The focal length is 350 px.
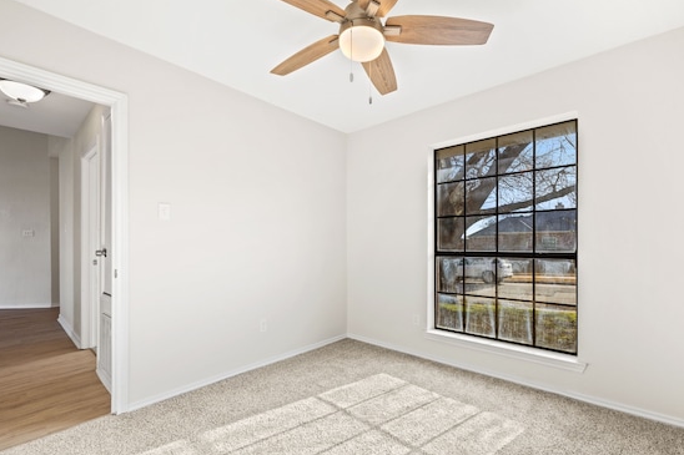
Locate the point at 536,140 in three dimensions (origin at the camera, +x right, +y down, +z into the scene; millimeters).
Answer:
(1583, -708, 2791)

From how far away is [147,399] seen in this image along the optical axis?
2544mm

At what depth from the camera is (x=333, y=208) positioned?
158 inches

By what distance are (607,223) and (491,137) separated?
1175 mm

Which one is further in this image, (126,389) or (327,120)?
(327,120)

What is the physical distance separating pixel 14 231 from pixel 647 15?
28.6ft

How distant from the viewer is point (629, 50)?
2.26 meters

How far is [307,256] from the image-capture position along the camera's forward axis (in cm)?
373

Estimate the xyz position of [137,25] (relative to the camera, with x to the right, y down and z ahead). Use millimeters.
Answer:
(-1252, -1247, 2315)

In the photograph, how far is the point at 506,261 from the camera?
2931mm

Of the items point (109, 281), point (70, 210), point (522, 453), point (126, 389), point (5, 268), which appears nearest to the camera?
point (522, 453)

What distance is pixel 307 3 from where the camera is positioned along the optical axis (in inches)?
66.3

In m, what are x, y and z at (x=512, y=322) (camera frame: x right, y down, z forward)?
(1.46, 0.81, 2.90)

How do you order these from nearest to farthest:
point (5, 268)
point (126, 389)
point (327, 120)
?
point (126, 389) → point (327, 120) → point (5, 268)

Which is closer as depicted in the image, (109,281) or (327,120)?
(109,281)

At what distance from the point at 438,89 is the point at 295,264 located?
2120 mm

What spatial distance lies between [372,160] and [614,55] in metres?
2.23

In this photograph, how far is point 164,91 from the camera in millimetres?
2727

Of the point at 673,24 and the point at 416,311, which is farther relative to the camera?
the point at 416,311

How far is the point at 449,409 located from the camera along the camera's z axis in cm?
231

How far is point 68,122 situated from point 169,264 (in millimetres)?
2515

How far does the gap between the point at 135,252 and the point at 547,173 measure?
3.12m

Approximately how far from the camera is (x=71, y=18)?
227 cm
